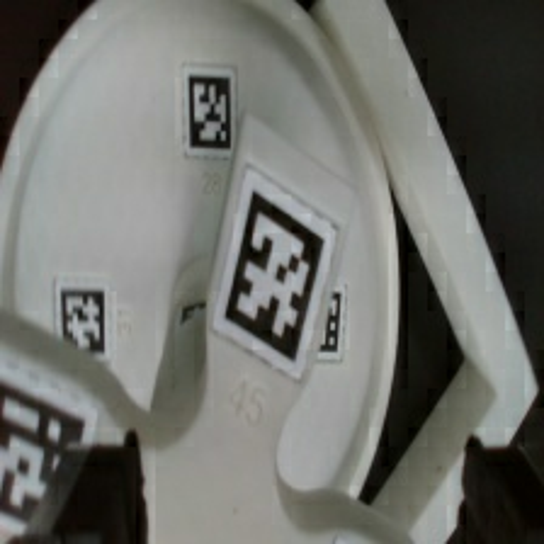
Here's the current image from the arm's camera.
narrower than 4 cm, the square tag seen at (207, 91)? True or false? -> true
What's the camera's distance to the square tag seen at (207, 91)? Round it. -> about 8 in
